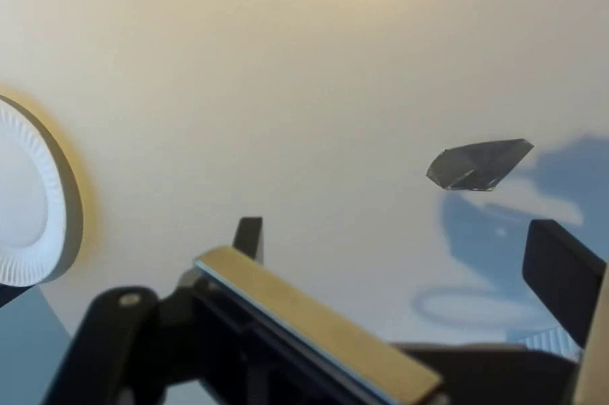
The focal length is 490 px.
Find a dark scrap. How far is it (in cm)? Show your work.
Position in the image: (479, 165)
Edges: (425, 175), (519, 161)
Size in the image = √((519 - 425)² + (175 - 161)²) = 95 px
Real size ≈ 6.5 cm
Distance = focal length × real size / size in the image = 490 × 6.5 / 95 = 33.5 cm
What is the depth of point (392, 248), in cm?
40.4
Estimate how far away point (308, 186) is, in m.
0.411
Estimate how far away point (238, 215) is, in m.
0.445
